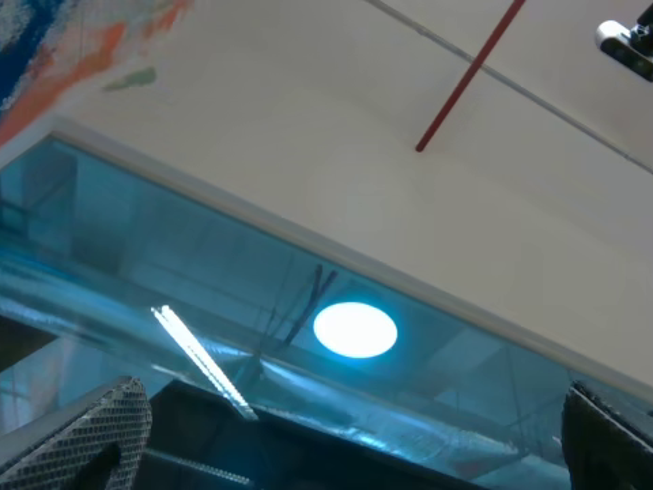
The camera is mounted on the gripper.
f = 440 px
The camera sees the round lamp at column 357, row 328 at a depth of 2.3 meters.
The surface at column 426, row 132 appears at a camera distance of 1.8 meters.
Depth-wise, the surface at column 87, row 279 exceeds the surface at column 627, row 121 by 0.7 meters.
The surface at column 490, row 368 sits 2.6 meters from the camera.
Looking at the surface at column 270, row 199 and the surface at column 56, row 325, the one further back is the surface at column 56, row 325.
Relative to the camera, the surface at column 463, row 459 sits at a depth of 3.1 meters.
